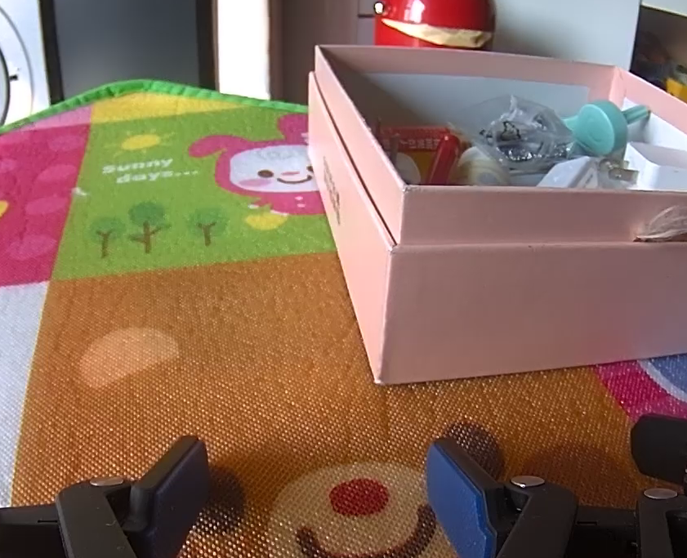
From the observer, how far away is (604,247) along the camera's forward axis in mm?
175

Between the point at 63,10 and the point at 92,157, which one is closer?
the point at 92,157

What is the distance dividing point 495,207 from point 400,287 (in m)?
0.035

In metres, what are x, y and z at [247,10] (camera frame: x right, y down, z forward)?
(-0.177, -0.516, 1.081)

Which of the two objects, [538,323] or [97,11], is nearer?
[538,323]

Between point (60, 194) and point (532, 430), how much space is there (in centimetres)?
26.1

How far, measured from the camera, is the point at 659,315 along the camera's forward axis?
195 millimetres

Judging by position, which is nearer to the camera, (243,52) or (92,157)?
(92,157)

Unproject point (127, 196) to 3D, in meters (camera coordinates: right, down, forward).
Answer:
(-0.111, -0.043, 0.301)

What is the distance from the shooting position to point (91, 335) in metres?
0.205

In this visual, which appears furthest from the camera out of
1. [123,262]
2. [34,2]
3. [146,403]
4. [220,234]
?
[34,2]

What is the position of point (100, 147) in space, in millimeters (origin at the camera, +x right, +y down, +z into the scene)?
(-152, -84, 357)

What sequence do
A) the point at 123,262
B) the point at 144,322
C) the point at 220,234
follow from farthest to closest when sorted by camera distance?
the point at 220,234
the point at 123,262
the point at 144,322

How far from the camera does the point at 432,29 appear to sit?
3.588 ft

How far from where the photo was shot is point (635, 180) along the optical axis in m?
0.266

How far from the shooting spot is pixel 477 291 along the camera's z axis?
17.6cm

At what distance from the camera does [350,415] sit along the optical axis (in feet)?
0.595

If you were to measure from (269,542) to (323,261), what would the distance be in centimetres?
13.5

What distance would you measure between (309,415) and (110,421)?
2.40 inches

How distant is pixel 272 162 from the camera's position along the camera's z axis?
0.340 meters

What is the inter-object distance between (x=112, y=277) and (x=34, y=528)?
16.5 centimetres

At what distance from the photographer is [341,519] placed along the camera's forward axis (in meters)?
0.149
